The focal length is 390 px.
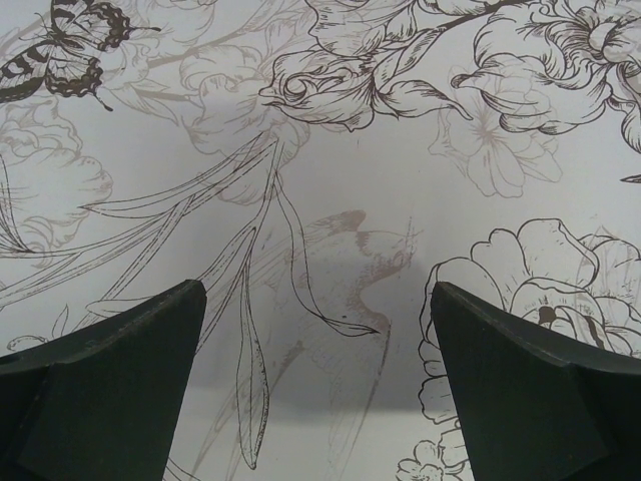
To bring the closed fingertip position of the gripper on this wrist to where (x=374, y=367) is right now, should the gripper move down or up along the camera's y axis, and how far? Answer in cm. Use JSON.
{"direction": "down", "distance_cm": 3.2}

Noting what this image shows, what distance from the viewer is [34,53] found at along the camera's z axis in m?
0.189

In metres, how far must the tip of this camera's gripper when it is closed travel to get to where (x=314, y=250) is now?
0.022

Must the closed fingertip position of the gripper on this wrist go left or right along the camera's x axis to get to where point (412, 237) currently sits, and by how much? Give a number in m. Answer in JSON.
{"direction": "right", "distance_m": 0.044}

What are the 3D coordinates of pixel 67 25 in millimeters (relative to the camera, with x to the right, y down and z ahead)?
(-124, -106, 190)

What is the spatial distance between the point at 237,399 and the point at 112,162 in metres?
0.118

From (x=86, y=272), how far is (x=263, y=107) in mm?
106

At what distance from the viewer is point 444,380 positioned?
15.4cm

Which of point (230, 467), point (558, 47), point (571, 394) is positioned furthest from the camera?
point (558, 47)

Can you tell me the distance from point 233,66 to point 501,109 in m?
0.122

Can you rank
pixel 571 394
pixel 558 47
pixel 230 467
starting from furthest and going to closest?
pixel 558 47 > pixel 230 467 > pixel 571 394

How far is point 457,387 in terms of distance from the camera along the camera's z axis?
4.82 inches

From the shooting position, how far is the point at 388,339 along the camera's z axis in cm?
15.8

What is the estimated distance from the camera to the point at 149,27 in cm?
18.8

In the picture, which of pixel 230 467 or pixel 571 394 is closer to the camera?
pixel 571 394

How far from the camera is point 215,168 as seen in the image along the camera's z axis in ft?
0.571

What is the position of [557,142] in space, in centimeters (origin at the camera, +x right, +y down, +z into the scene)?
(10.1, -4.2, 16.7)

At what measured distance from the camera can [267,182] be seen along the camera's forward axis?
0.562ft

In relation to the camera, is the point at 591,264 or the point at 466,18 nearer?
the point at 591,264

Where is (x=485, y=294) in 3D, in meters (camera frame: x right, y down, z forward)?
(0.066, 0.021, 0.158)

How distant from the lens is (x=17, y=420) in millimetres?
62

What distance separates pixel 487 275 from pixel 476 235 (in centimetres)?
1.7

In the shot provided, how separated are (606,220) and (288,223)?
0.432 ft

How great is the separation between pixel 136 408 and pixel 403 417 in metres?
0.099

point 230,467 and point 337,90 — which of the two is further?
point 337,90

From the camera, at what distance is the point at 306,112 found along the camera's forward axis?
176 mm

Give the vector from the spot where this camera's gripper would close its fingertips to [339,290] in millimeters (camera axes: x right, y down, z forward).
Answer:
(14, 2, 12)
